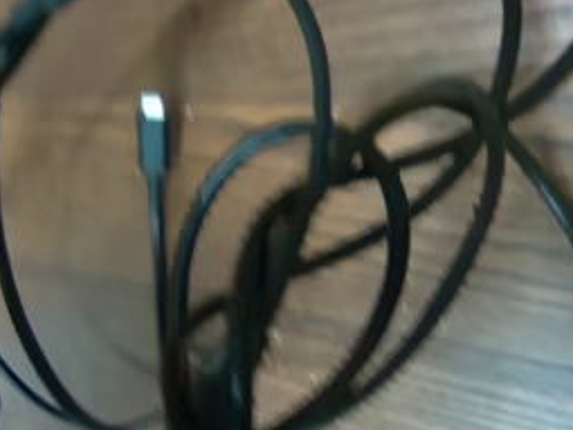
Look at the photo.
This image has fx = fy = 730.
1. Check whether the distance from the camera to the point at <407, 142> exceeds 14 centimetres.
yes
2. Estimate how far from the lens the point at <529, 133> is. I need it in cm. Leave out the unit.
21.1
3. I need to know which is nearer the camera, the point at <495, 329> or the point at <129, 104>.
point at <495, 329>
